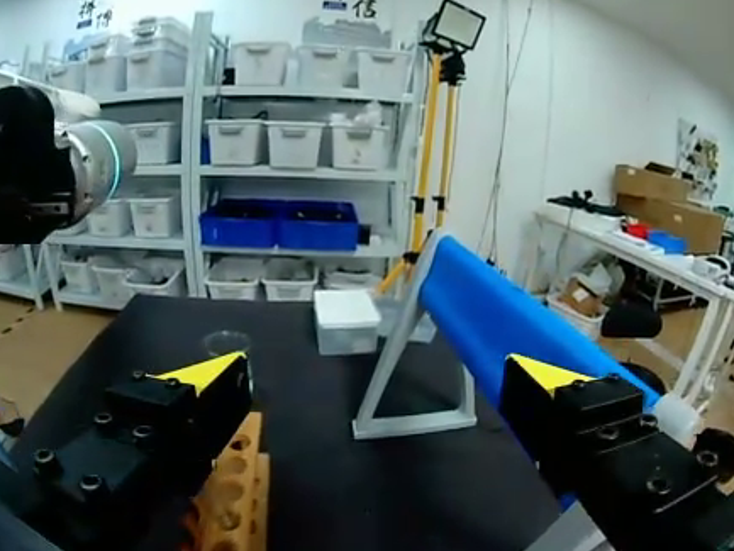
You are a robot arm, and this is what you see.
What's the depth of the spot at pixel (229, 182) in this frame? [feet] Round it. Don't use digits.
Seven feet.
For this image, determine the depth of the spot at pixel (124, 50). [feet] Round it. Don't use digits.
Five feet.
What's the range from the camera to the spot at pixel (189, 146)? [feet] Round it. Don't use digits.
Five feet.
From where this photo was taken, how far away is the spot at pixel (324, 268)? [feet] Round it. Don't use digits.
Eight feet.
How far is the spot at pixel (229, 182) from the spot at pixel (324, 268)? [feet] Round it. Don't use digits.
Three feet.
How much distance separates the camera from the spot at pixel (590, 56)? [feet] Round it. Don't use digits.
Seven feet.
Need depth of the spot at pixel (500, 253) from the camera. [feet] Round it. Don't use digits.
Nine feet.
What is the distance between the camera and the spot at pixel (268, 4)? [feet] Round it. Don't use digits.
Six feet.
